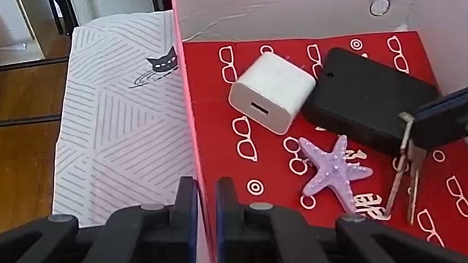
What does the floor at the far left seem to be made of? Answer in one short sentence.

It seems to be made of wood.

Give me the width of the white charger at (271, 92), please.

1.6 inches

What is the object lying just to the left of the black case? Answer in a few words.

A white charger plug

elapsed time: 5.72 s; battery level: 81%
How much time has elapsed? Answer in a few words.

5.72 s

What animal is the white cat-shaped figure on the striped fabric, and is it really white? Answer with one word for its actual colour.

Black

